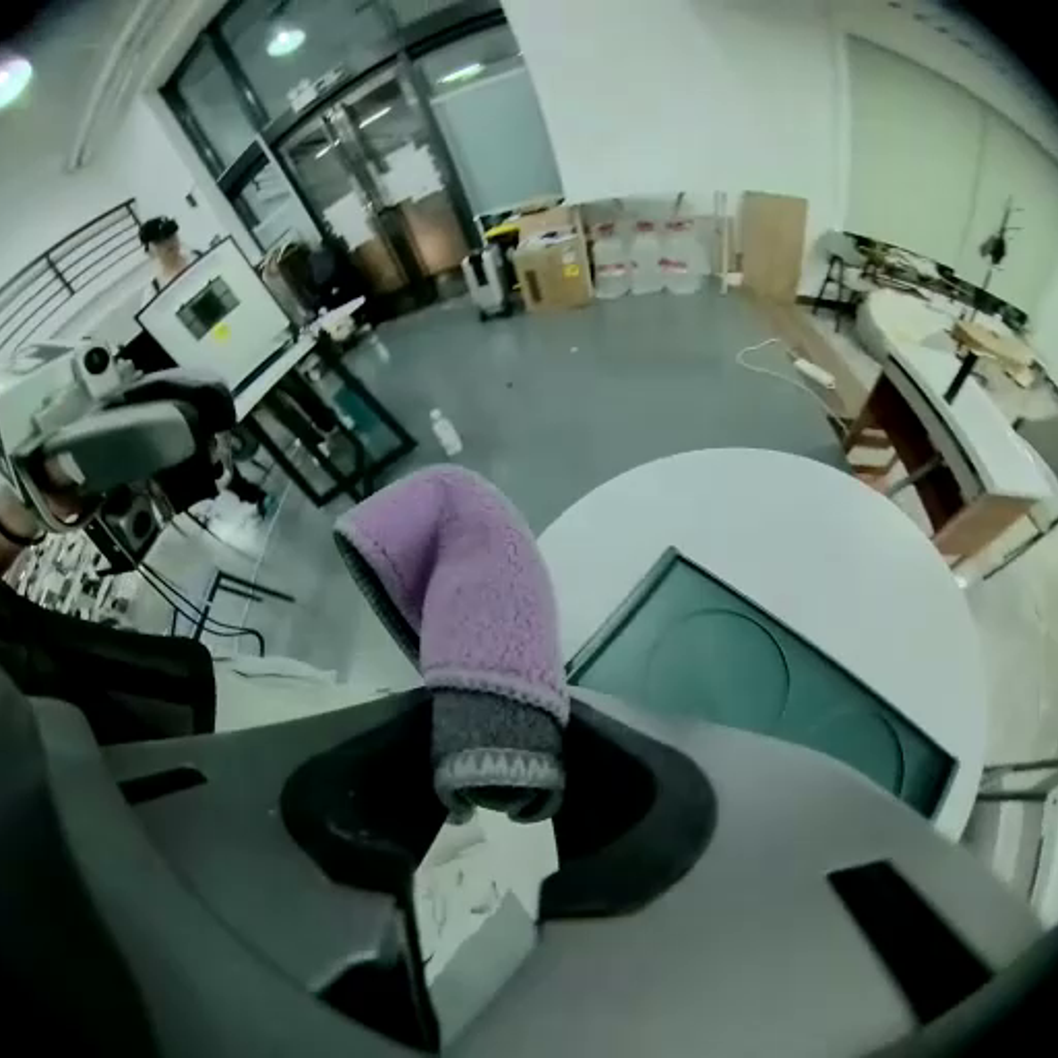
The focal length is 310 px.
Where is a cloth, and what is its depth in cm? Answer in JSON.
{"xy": [453, 577], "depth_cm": 9.4}
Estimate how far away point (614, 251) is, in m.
1.749
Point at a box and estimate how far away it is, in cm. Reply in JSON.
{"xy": [765, 672], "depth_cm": 13.6}
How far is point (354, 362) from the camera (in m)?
2.766
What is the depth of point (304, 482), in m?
1.466
